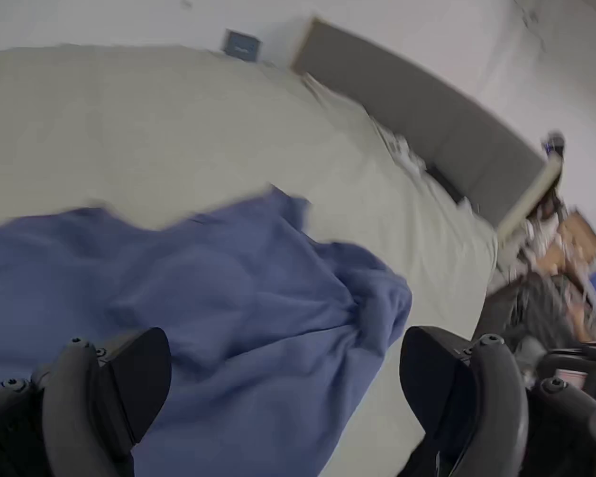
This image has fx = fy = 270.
(1) What depth would a depth sensor at the camera report for the surface at [193, 23]? Report lengths in cm. No need to be exact.
Solution: About 75 centimetres.
(2) What's the depth to the surface at [343, 365]? Report lengths in cm. No need to be exact.
Solution: Approximately 25 centimetres.
(3) Distance from camera: which is greater, the surface at [465, 143] or the surface at [244, 212]?
Solution: The surface at [465, 143], I'd say.
(4) Which one is less deep in the scene, the surface at [205, 236] or the surface at [274, 394]?
Solution: The nearer one is the surface at [274, 394].
(5) How much distance separates the camera from the surface at [282, 416]? Report lengths in cm. No need to be exact.
Solution: I'd say 19 centimetres.
(6) Distance from the surface at [282, 416] to the surface at [193, 23]? Report lengths in cm. No need to be exact.
Solution: They're about 117 centimetres apart.
(7) Estimate the distance that separates the surface at [244, 212] and the surface at [205, 236]. Report lengths in cm. No need to be exact.
Solution: I get 7 centimetres.
